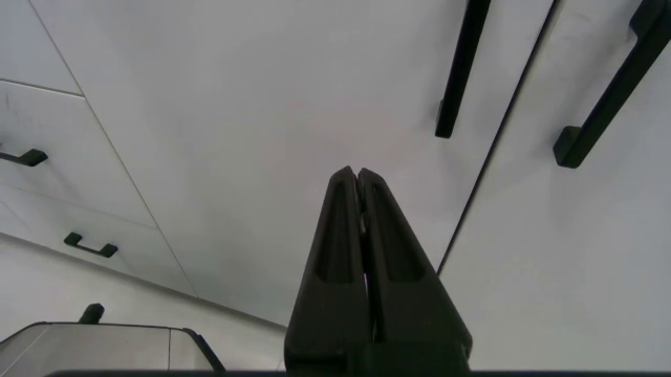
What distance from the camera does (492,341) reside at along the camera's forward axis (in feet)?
1.446

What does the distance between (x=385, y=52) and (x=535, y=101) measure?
10.1 cm

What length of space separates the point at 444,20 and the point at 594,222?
0.658 ft

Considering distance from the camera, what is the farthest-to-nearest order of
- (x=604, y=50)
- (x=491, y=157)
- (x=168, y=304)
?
(x=168, y=304), (x=491, y=157), (x=604, y=50)

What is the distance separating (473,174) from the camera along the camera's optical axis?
26.8 cm

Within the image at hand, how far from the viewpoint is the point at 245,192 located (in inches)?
14.93

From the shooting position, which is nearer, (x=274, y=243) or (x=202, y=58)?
(x=202, y=58)

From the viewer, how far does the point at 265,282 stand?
52.6 cm

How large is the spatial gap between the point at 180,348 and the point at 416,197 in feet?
1.396

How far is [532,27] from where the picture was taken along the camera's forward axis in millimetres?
189

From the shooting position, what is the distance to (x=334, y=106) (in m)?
0.265

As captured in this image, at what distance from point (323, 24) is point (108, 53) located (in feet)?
0.672

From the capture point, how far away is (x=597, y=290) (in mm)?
318

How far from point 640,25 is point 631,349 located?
363 millimetres

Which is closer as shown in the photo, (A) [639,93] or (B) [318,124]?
(A) [639,93]

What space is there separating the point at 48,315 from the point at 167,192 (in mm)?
569

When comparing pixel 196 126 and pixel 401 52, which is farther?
pixel 196 126

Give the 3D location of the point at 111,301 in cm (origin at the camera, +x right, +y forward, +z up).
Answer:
(-48.8, 74.3, -24.6)

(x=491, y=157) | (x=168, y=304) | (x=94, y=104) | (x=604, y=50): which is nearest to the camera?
(x=604, y=50)

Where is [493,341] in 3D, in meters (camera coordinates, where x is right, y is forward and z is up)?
(0.207, 0.440, -0.199)

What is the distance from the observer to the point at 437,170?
0.276 m

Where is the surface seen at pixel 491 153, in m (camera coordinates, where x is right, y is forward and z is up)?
(0.118, 0.255, 0.027)

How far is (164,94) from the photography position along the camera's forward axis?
0.312m
